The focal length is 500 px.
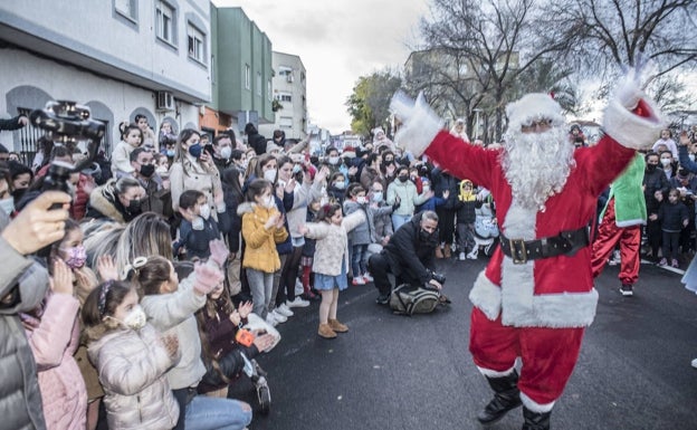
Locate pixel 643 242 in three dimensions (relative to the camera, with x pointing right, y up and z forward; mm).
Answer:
(5806, -549, 9820)

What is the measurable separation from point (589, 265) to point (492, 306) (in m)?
0.64

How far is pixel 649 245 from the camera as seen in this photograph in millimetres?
9406

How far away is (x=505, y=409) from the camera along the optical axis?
3342 mm

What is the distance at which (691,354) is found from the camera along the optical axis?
468 cm

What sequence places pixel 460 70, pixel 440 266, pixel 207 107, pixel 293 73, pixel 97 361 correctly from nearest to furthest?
pixel 97 361 → pixel 440 266 → pixel 207 107 → pixel 460 70 → pixel 293 73

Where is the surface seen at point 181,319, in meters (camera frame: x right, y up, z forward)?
(-0.87, -0.54, 2.59)

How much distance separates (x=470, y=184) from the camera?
372 inches

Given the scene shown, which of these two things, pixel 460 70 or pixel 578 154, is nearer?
pixel 578 154

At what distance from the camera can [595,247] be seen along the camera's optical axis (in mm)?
6770

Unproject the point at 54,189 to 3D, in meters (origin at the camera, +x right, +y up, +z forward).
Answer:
(-0.80, 0.07, 1.35)

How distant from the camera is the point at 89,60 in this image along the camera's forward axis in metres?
9.72

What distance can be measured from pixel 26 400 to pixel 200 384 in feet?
5.45

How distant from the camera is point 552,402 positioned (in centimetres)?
299

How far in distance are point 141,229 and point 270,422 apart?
1597 millimetres

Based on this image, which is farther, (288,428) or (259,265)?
(259,265)

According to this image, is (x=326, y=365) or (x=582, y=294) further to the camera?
(x=326, y=365)

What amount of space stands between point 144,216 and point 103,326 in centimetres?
115

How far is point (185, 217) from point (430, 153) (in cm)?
248

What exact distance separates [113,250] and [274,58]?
191 feet

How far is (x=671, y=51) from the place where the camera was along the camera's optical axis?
15086 mm

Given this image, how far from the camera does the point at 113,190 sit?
4.54m

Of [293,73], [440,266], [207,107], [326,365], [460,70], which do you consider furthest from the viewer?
[293,73]
